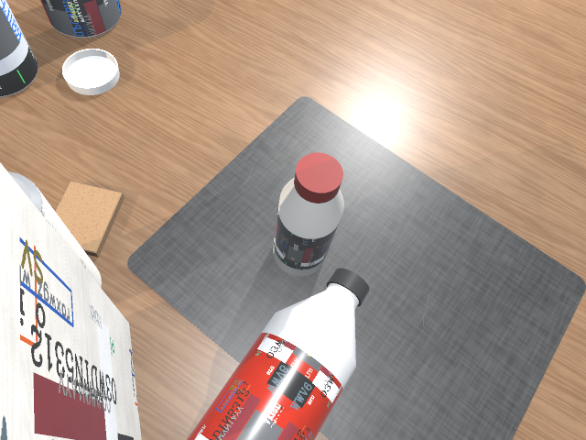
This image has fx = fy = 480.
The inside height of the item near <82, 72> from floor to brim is 8 millimetres.
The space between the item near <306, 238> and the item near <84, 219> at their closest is 136 millimetres.
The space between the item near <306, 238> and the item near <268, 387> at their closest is 15 millimetres.
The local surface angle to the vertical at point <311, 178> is 90°.
